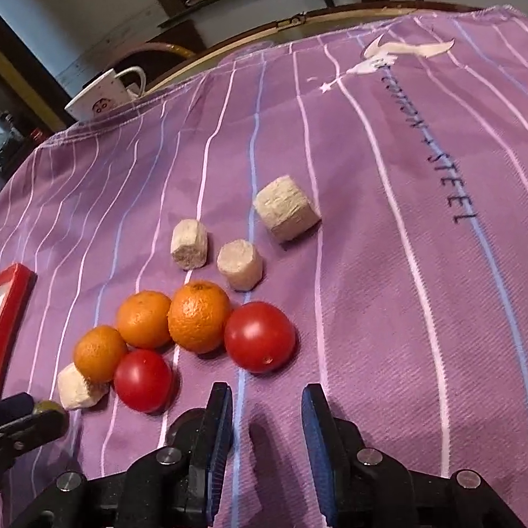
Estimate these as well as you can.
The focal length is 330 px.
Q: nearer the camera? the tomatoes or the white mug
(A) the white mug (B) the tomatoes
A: (B)
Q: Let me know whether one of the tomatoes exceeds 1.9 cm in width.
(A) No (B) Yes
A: (B)
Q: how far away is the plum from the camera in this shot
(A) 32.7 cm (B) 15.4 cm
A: (B)
